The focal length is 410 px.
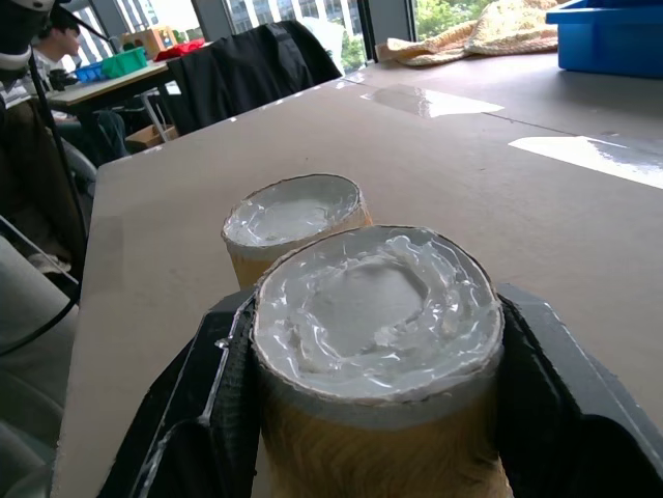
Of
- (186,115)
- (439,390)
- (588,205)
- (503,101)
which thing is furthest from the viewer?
(186,115)

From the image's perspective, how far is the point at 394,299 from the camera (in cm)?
8.3

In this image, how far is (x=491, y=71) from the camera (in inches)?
19.53

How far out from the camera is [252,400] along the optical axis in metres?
0.07

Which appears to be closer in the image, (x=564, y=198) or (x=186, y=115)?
(x=564, y=198)

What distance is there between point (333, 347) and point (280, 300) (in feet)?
0.06

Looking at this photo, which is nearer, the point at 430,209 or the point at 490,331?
the point at 490,331

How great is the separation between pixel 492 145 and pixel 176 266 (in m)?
0.26

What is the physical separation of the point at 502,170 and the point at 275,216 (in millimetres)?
209

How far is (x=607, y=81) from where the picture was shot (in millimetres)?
376

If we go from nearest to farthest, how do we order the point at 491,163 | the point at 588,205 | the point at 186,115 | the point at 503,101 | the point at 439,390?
the point at 439,390 → the point at 588,205 → the point at 491,163 → the point at 503,101 → the point at 186,115

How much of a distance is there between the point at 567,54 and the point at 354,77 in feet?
1.03

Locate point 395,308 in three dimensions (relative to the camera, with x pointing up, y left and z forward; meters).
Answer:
(-0.012, -0.014, 0.081)

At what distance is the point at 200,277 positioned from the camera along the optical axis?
271 millimetres

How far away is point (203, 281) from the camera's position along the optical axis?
0.868ft

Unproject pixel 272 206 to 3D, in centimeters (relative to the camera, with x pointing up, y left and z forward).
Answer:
(1.6, 2.0, 15.4)

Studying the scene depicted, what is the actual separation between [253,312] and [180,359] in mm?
18

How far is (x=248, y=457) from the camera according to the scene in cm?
7.0

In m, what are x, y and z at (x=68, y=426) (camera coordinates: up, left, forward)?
(-0.085, 0.122, 0.193)

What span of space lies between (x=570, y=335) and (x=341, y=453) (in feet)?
0.14

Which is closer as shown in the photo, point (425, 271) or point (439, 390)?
point (439, 390)

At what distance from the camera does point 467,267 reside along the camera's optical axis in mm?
83

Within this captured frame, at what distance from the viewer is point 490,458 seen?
74mm
